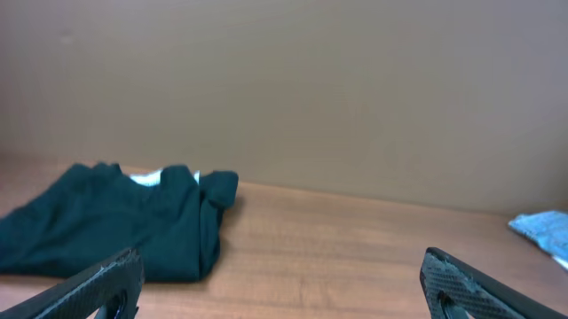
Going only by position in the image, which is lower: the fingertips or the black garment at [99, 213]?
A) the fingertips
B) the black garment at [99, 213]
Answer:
A
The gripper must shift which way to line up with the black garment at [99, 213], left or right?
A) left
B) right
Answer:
A
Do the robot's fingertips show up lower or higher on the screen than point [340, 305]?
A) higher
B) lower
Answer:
A
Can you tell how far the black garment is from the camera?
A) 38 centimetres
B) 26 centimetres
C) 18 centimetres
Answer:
A
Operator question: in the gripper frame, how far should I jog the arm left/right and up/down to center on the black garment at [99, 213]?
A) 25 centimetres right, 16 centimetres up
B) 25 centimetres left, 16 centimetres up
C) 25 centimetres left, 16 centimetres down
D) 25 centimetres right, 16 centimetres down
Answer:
C
